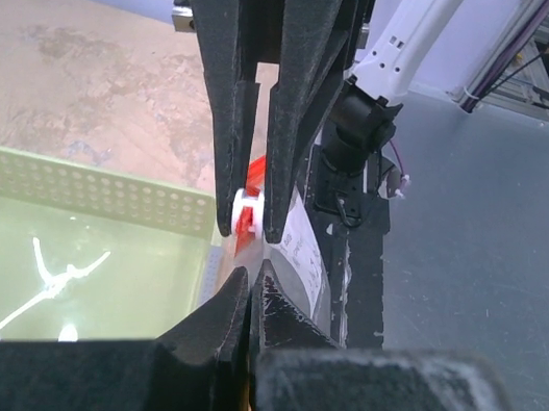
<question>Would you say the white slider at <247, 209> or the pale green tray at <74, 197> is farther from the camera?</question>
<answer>The pale green tray</answer>
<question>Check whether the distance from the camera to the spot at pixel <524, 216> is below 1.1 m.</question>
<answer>Yes</answer>
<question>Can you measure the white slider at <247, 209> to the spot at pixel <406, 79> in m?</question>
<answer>0.418 m</answer>
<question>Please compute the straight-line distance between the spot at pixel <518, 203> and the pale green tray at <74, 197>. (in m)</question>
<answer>0.666 m</answer>
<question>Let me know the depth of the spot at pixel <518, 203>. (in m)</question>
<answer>0.667 m</answer>
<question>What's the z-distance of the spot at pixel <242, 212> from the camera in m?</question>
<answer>0.124 m</answer>
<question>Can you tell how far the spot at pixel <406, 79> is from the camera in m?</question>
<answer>0.477 m</answer>
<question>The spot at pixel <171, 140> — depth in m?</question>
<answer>0.579 m</answer>
